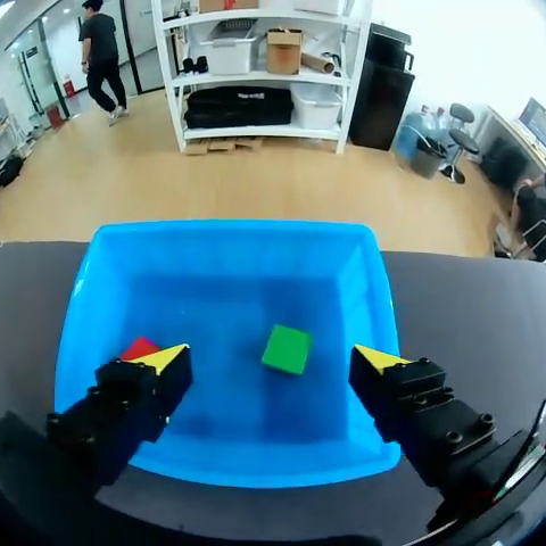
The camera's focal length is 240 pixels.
1. What's the distance to the green cube from the camera position?
6.9 inches.
2. To pick up the green cube, how wide is it across?
1.3 inches.
3. What's the z-distance of the blue plastic box from the camera?
8.5 inches.
